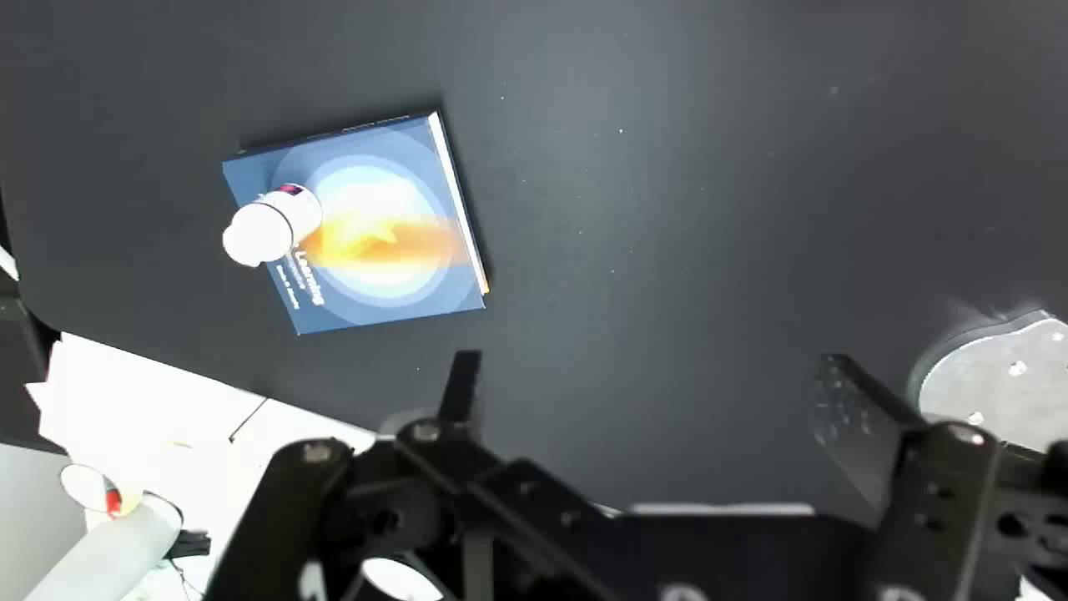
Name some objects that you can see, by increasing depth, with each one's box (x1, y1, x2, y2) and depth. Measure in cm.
1. white bottle: [223, 184, 323, 267], 57.0 cm
2. blue book: [223, 112, 488, 335], 65.0 cm
3. silver metal plate: [919, 311, 1068, 451], 65.4 cm
4. white cylinder: [26, 493, 182, 601], 90.6 cm

